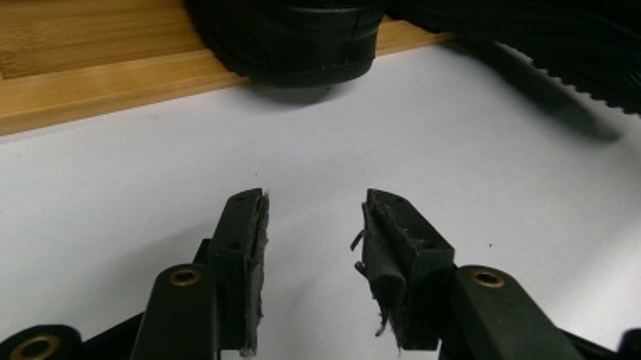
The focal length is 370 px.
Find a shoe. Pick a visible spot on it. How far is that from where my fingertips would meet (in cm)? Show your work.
Where the fingertips would meet: pixel (317, 222), depth ≈ 11.2 cm
Shoe: pixel (288, 42), depth ≈ 15.9 cm
Ahead = object depth - fingertip depth = 15.9 - 11.2 = 4.7 cm
Right of the fingertips ≈ -0.8 cm
Down from the fingertips ≈ -7.6 cm
Straight-line distance = √(ahead² + right² + down²) = √(4.7² + (-0.8)² + (-7.6)²) = 9.0 cm
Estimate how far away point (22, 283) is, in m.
0.117
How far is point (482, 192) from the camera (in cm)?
19.5
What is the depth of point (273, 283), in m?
0.138
